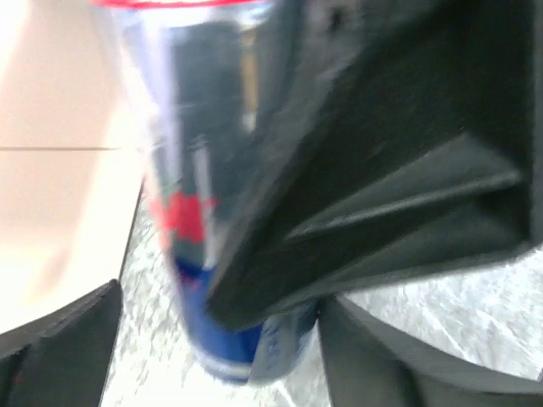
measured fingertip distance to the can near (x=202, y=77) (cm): 9
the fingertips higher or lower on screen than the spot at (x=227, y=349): higher
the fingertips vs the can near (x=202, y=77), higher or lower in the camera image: lower
